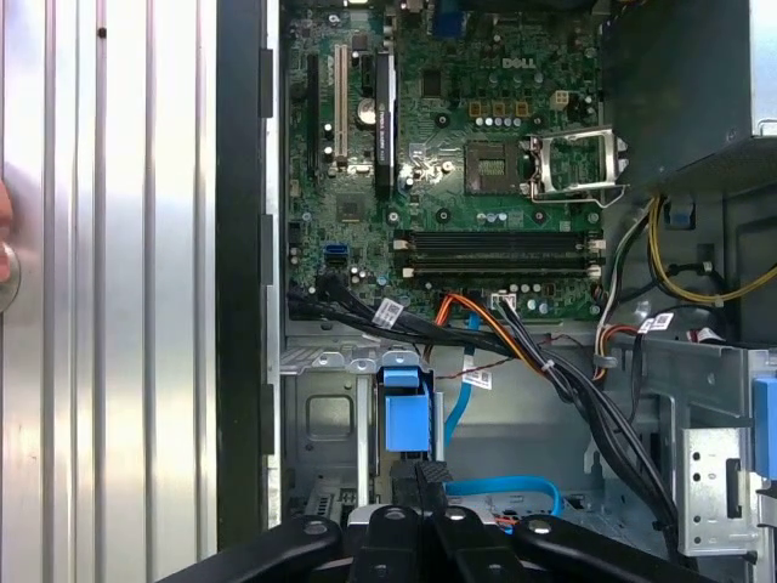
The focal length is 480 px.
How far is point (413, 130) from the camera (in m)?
0.373
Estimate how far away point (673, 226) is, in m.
0.389
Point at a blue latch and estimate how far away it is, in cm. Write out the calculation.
Position in the image: (765, 388)
Edges: (764, 378), (764, 476)
Apparent span = 476 - 378 = 98 px
Actual span ~ 4.6 cm
Depth = focal length * actual span / apparent span = 480 * 4.6 / 98 = 22.5 cm
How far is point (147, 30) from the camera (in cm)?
38.7
